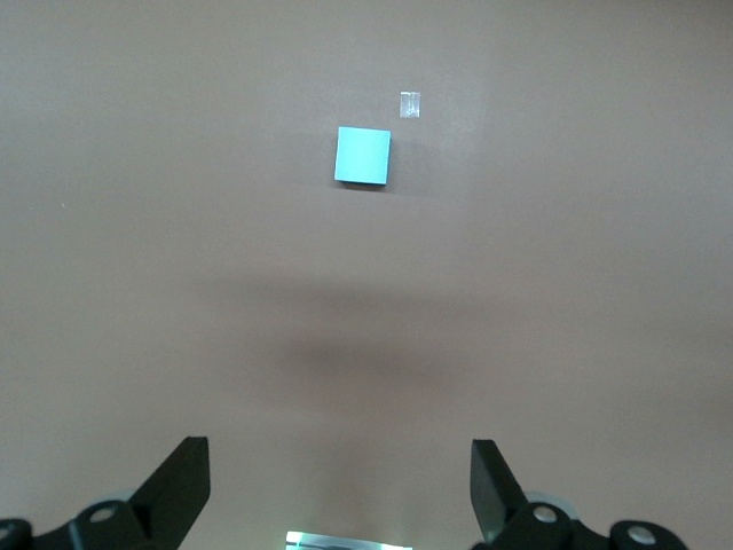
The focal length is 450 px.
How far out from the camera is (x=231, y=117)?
0.549 m

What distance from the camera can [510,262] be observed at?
1.905 feet

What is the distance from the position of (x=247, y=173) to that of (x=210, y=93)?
0.105m

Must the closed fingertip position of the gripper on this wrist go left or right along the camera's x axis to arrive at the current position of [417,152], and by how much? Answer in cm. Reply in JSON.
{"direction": "right", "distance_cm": 6.9}

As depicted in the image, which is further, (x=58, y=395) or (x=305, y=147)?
(x=58, y=395)

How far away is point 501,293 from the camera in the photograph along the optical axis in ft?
1.933

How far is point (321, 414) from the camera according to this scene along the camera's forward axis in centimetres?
63.1

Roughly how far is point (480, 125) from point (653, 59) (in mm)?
215

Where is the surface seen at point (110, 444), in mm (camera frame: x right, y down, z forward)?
(-384, 243, 651)

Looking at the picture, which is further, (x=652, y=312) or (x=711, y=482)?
(x=711, y=482)

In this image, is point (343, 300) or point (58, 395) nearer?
point (343, 300)

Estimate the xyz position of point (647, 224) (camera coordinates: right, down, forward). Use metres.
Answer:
(0.356, -0.072, 0.565)

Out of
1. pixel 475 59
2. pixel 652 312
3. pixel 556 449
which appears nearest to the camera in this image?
pixel 475 59

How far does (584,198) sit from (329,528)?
0.598 m

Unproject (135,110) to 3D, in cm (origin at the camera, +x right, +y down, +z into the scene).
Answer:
(-29.3, -21.1, 55.0)

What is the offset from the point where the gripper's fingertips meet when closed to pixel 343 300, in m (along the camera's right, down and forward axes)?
(-0.026, -0.034, 0.432)

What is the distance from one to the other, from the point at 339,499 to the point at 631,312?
492 millimetres

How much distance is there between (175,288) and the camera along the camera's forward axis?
59.8 centimetres

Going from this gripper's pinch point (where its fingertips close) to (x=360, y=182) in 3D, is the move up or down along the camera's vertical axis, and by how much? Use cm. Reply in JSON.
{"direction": "up", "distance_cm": 18.5}

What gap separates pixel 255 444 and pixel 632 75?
0.692 metres

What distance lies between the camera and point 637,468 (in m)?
0.636

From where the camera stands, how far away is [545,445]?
632mm

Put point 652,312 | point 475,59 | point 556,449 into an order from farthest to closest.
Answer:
point 556,449 > point 652,312 > point 475,59

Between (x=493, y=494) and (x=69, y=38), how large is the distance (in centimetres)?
67.2

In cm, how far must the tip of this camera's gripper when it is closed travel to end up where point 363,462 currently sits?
52.3

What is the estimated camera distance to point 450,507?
659 millimetres

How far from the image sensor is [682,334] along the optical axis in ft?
1.950
